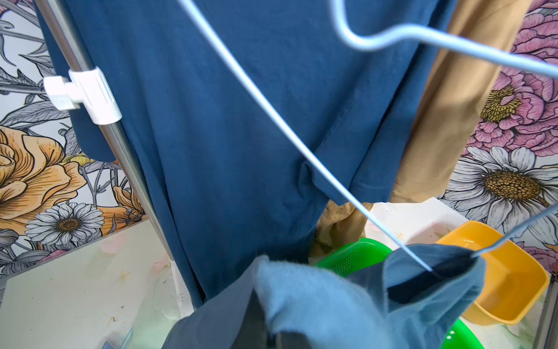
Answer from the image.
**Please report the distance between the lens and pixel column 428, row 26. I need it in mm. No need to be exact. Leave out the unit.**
175

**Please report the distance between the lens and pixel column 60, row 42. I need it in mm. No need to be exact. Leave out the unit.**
167

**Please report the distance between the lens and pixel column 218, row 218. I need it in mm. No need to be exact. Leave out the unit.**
335

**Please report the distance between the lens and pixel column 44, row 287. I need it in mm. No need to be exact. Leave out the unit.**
413

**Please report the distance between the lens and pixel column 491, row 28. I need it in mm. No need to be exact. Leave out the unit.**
164

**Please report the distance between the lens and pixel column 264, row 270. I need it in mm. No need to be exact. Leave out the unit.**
85

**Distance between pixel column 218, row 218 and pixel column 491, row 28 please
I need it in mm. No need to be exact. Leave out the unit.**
377

